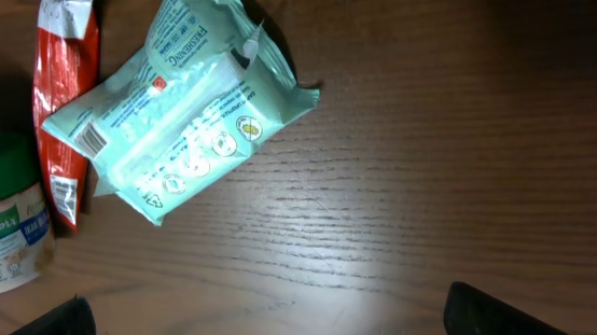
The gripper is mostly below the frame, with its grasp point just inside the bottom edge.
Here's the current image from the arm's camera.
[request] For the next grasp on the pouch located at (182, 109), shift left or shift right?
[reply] left
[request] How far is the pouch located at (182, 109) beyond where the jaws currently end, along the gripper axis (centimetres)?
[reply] approximately 8.1 centimetres
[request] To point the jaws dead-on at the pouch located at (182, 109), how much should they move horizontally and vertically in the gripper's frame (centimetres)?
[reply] left 3.4 centimetres, up 4.1 centimetres
